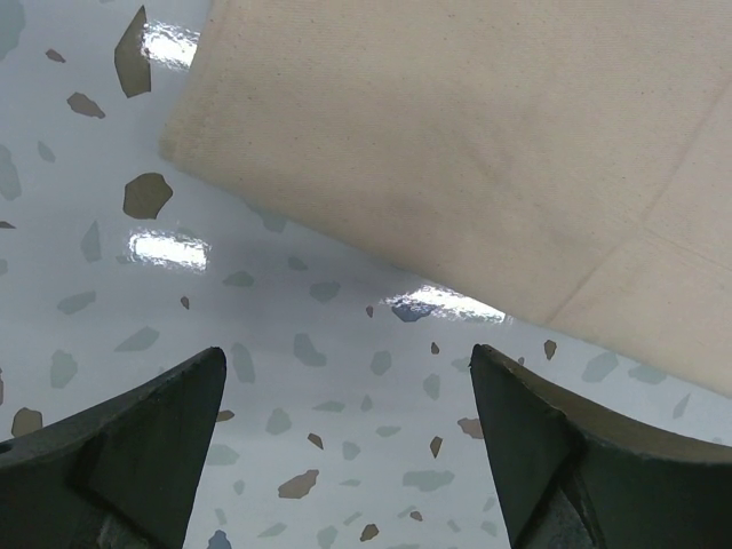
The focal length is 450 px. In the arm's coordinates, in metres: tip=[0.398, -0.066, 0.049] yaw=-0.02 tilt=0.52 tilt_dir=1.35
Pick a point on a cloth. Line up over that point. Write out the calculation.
Cloth: at (527, 153)
Spot straight below the gripper: (341, 309)
Error right in the picture ≈ 0.071 m
Error up in the picture ≈ 0.062 m
Picture right, in the arm's axes = (cos(yaw), sin(yaw)) = (cos(-0.02), sin(-0.02)) = (1.000, -0.020)
Picture up, in the arm's axes = (-sin(yaw), cos(yaw)) = (0.020, 1.000)
Move = error right * picture right + error up * picture up = 0.071 * (1.000, -0.020) + 0.062 * (0.020, 1.000) = (0.072, 0.061) m
Target = tip + move = (0.398, -0.066) + (0.072, 0.061) = (0.470, -0.005) m
Distance to move = sqrt(0.072^2 + 0.061^2) = 0.094 m
Lined up to begin with (within 0.02 m)? 0.094 >= 0.02, so no
